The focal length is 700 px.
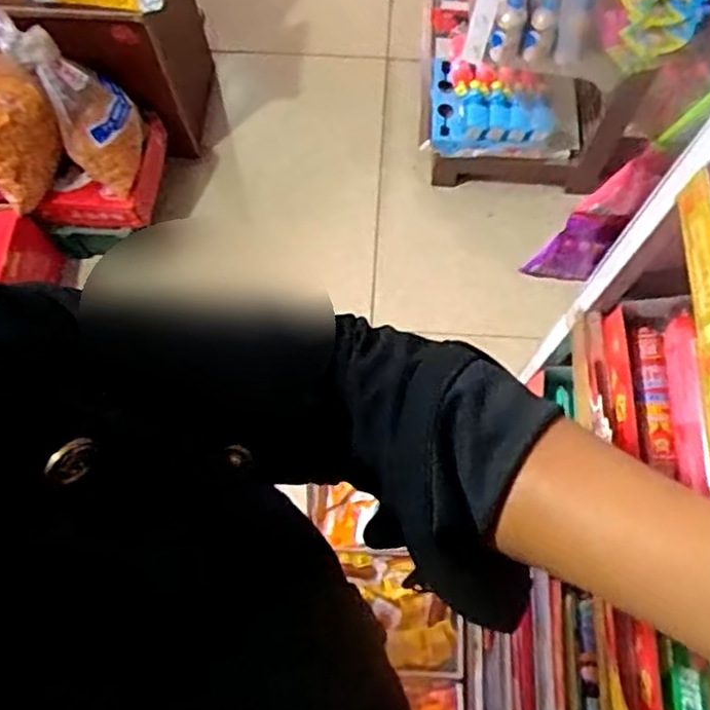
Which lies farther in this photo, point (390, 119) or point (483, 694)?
point (390, 119)

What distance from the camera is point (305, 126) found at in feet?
6.406

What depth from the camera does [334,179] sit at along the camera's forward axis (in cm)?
197.1

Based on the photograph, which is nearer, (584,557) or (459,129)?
(584,557)

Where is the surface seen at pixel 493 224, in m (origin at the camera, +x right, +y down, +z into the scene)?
(0.361, -0.340, 1.799)

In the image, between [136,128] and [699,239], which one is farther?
[136,128]

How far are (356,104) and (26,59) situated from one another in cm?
87.5

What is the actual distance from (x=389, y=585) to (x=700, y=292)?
1029mm

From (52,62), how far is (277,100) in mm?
687

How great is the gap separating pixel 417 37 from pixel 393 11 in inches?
5.68

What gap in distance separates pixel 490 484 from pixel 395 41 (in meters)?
1.881

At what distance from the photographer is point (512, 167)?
1690 mm

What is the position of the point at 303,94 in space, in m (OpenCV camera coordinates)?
(-0.146, -0.746, 1.963)

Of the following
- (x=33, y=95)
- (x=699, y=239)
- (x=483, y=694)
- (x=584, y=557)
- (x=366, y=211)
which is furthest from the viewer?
(x=366, y=211)

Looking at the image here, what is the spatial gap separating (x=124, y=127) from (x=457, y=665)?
123.8cm

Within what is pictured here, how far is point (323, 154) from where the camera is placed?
197.0 centimetres

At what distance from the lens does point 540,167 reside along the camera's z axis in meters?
1.673

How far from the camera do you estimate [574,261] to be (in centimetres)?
58.6

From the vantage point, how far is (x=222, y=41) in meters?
2.053

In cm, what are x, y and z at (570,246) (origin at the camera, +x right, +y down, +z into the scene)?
(17.7, -8.9, 56.6)

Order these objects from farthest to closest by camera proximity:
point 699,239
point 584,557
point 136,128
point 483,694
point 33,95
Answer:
point 136,128 > point 33,95 > point 483,694 > point 699,239 > point 584,557

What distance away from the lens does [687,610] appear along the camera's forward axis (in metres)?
0.276

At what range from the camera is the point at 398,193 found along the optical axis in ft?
6.273
